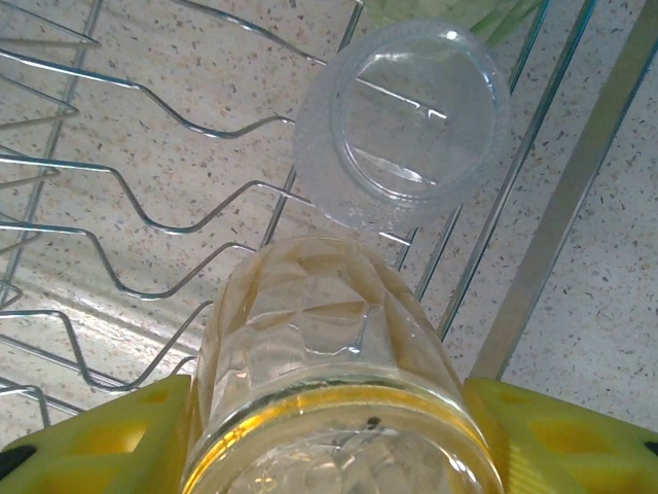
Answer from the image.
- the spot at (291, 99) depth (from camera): 207 mm
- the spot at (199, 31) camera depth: 204 mm
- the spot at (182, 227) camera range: 215 mm
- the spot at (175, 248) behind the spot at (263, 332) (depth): 136 mm
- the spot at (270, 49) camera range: 204 mm
